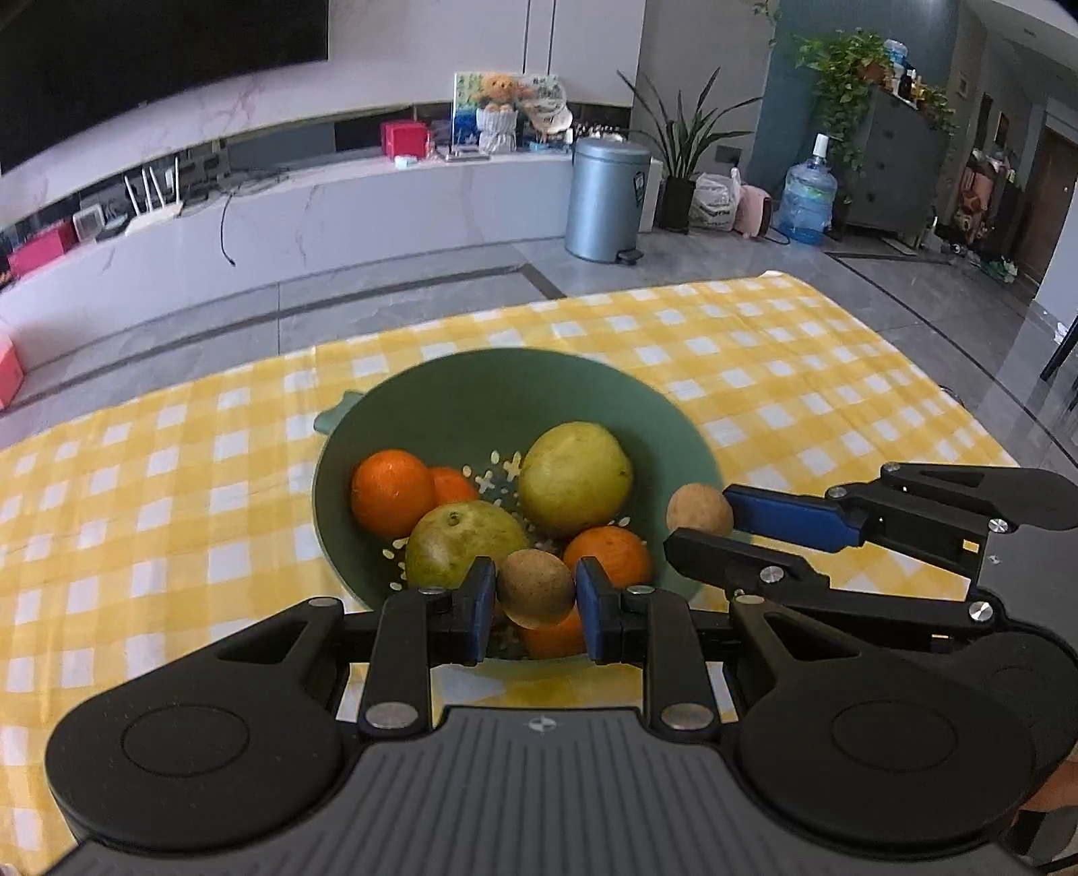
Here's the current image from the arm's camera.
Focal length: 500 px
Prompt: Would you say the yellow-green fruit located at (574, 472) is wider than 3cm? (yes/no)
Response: Yes

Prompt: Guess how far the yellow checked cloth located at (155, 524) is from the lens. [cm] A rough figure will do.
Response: Around 27cm

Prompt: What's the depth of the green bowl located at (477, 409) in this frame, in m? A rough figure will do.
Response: Around 0.31m

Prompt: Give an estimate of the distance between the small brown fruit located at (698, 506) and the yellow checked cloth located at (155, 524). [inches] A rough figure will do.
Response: Around 13in

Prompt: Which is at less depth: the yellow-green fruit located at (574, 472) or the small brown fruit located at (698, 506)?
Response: The small brown fruit

